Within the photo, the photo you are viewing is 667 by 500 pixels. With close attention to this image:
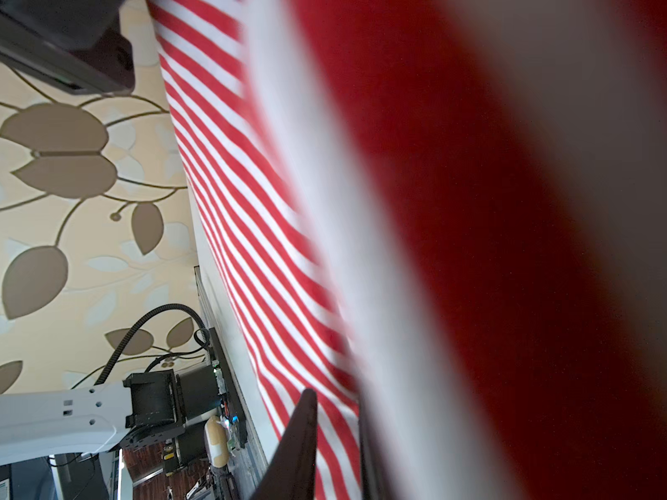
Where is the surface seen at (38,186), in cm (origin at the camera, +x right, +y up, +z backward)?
(-51.9, 10.5, -49.9)

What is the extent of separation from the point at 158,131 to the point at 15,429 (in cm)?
47.7

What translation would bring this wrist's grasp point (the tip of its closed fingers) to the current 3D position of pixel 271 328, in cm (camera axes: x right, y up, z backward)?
(-3.2, 1.1, -5.0)

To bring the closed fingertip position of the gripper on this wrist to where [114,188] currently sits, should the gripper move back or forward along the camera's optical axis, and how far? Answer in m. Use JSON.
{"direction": "forward", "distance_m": 0.461}

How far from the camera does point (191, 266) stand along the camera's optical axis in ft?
2.294

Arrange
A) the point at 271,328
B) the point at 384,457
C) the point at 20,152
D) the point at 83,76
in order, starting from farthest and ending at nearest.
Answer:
1. the point at 20,152
2. the point at 271,328
3. the point at 83,76
4. the point at 384,457

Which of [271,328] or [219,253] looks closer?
[271,328]

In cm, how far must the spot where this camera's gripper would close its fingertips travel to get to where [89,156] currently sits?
65.3

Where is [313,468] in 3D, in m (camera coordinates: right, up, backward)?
(-0.006, -0.057, -0.079)

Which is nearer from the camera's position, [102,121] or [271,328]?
[271,328]

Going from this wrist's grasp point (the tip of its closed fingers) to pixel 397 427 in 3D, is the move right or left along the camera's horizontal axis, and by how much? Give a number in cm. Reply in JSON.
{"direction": "right", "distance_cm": 1.8}

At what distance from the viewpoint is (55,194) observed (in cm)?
51.3

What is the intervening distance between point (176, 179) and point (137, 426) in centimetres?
43.9

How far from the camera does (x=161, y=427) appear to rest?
40.2 cm

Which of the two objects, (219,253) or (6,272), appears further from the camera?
(6,272)

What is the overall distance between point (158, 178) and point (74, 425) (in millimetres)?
428

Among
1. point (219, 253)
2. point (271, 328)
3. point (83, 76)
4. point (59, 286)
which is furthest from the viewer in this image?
point (59, 286)

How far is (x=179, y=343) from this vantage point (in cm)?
76.1

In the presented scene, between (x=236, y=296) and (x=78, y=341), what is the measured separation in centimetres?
68.2

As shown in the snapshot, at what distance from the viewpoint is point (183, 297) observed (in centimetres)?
71.8

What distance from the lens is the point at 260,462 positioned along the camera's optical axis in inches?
13.78

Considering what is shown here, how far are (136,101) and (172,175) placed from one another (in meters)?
0.137

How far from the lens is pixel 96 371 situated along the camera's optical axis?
2.191ft

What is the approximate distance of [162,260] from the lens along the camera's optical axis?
658 mm

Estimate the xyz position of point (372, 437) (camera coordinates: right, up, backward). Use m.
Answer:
(0.010, -0.047, -0.075)

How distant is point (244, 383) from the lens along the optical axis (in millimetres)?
375

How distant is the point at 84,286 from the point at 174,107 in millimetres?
629
